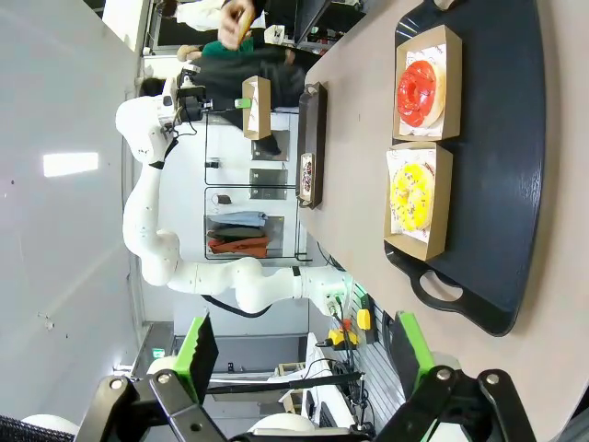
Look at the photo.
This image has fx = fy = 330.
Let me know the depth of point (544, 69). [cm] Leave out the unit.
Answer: 22.1
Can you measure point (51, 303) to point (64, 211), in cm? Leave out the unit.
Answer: 75.6
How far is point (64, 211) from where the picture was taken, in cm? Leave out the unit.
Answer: 227.5
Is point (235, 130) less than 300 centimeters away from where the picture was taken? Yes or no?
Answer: No.
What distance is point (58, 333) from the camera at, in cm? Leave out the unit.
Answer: 204.3
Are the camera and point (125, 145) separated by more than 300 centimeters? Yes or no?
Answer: Yes.
